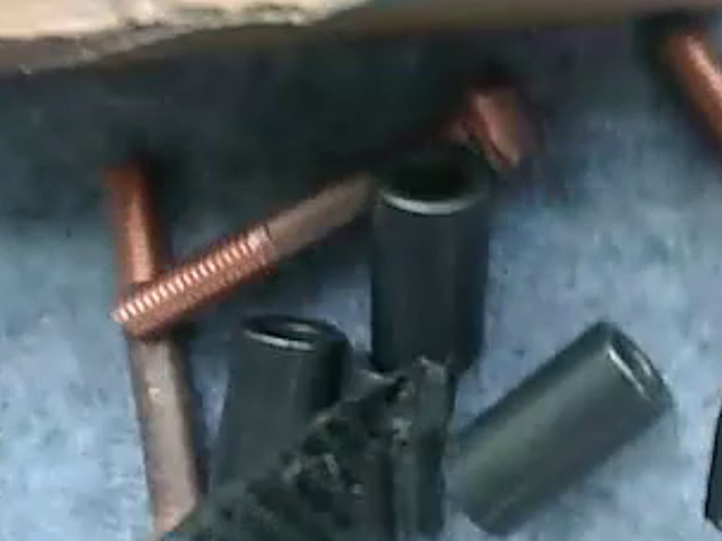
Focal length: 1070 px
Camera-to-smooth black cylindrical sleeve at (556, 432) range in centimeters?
15.8 cm
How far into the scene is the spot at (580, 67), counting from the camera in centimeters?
16.8 cm
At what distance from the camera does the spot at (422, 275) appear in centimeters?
16.0 cm
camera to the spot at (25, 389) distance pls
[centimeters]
20.9 cm
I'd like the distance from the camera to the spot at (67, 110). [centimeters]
20.2 cm
